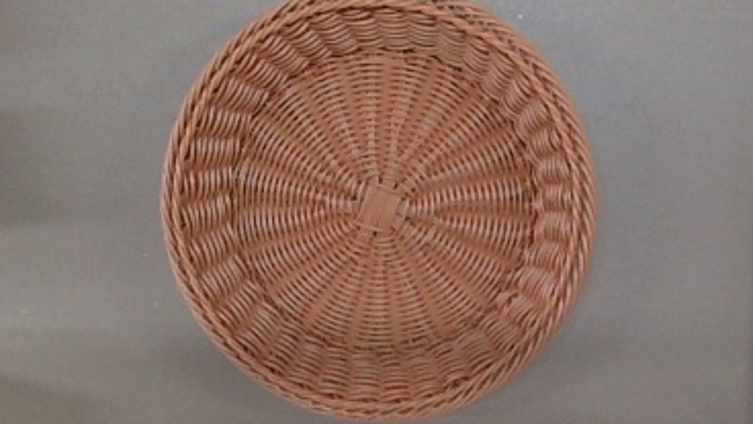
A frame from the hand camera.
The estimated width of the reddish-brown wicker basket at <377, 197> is 29 cm.
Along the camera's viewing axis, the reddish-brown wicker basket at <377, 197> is 57 cm out.
